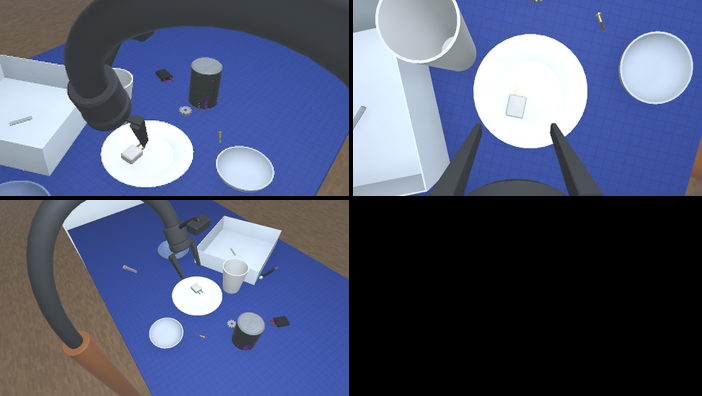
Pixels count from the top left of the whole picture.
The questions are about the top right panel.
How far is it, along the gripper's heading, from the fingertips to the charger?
Approximately 7.1 cm.
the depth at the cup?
Approximately 21.8 cm.
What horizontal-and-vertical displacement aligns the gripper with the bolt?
14.1 cm right; 11.7 cm up.
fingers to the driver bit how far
Approximately 28.7 cm.
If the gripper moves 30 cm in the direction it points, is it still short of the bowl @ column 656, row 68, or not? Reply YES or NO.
NO.
